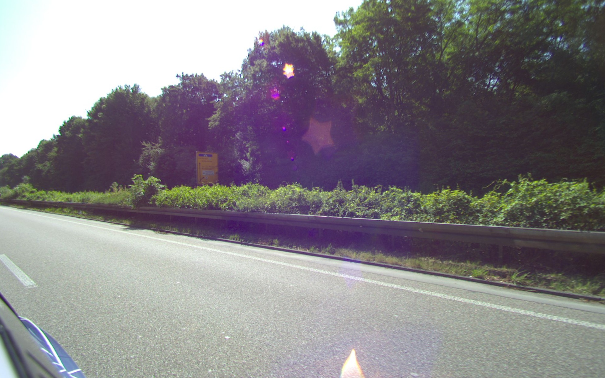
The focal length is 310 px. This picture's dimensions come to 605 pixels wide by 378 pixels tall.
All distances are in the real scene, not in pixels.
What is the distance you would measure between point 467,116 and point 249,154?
28557 mm

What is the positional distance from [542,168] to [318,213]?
1681 centimetres

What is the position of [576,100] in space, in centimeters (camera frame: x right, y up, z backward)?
(1796, 550, -2024)

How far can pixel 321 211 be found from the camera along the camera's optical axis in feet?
26.5

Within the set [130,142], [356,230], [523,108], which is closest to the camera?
[356,230]

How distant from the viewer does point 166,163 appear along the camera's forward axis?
45894 mm

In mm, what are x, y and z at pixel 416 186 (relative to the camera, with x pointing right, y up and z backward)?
(9057, 149, -23922)

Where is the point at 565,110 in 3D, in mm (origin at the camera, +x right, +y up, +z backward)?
(15784, 4442, -18531)

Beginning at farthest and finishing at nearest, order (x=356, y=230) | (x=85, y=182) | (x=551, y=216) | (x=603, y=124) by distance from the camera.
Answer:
1. (x=85, y=182)
2. (x=603, y=124)
3. (x=356, y=230)
4. (x=551, y=216)

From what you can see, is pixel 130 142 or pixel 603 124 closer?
pixel 603 124

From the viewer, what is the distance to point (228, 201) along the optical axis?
1085 cm

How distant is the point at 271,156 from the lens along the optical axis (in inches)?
1491

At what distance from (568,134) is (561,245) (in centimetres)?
1836

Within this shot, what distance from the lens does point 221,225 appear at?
11.1 meters

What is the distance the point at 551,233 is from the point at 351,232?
151 inches

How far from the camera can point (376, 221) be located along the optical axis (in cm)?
666

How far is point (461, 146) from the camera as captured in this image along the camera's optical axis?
21499 millimetres

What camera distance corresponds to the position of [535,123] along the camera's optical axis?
1930 cm

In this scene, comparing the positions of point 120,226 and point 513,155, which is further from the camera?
point 513,155

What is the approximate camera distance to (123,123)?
60.4 metres

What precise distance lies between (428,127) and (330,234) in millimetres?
17473

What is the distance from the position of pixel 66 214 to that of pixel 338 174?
20.9 m

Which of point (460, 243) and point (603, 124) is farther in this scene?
point (603, 124)
